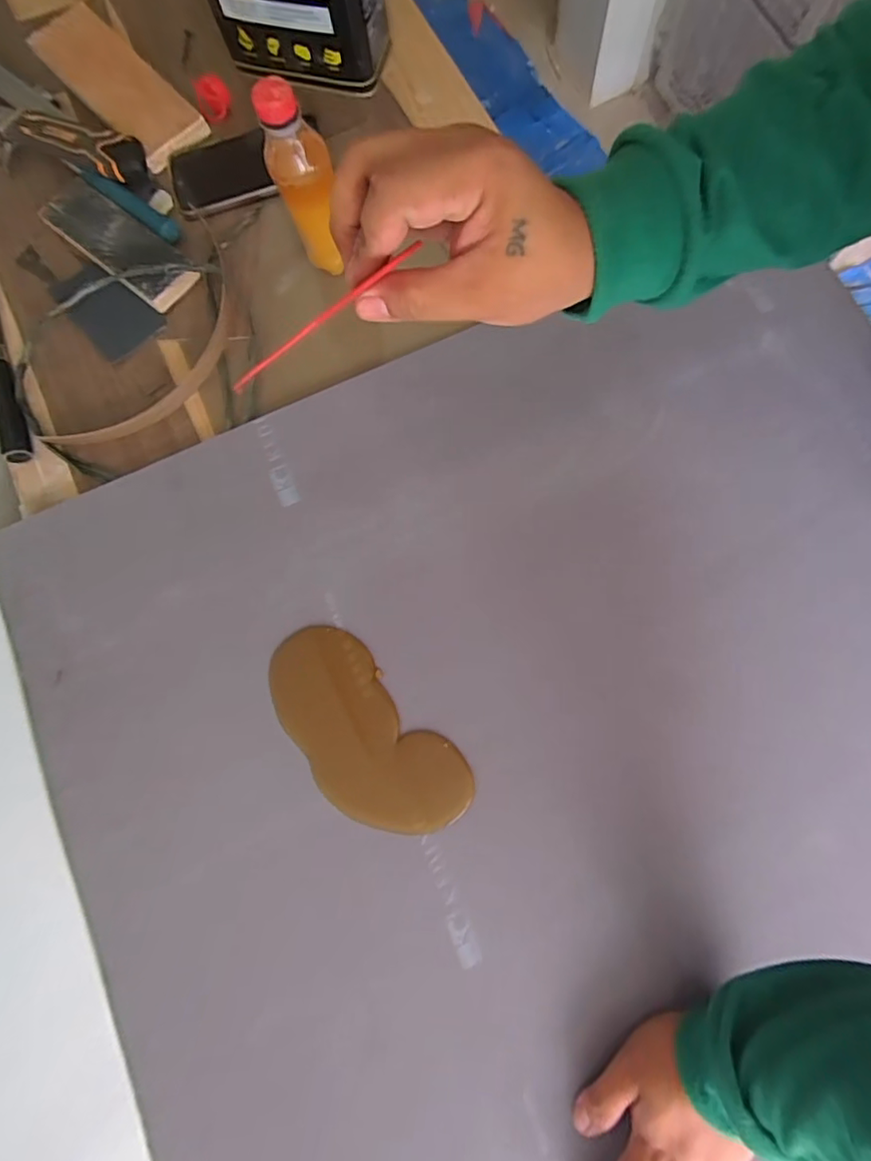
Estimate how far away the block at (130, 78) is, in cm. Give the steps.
Opposite edges: (54, 17), (184, 150)
Actual size across the line of sight ~ 20.6 cm
Size in the image = sqrt((184 - 54)**2 + (150 - 17)**2) = 186 px
Focal length ~ 550 px
Distance = focal length * actual size / size in the image = 550 * 20.6 / 186 = 60.9 cm
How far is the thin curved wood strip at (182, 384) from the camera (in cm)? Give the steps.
Opposite edges: (23, 372), (228, 291)
Actual size across the line of sight ~ 22.0 cm
Size in the image = sqrt((228 - 23)**2 + (372 - 291)**2) = 220 px
Distance = focal length * actual size / size in the image = 550 * 22.0 / 220 = 55.0 cm
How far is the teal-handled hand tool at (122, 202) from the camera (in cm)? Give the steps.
Opposite edges: (80, 167), (180, 240)
Actual size across the line of sight ~ 13.1 cm
Size in the image = sqrt((180 - 80)**2 + (240 - 167)**2) = 124 px
Distance = focal length * actual size / size in the image = 550 * 13.1 / 124 = 58.1 cm
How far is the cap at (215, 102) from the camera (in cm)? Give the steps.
Opposite edges: (206, 73), (221, 123)
Actual size across the line of sight ~ 5.7 cm
Size in the image = sqrt((221 - 206)**2 + (123 - 73)**2) = 52 px
Distance = focal length * actual size / size in the image = 550 * 5.7 / 52 = 60.3 cm
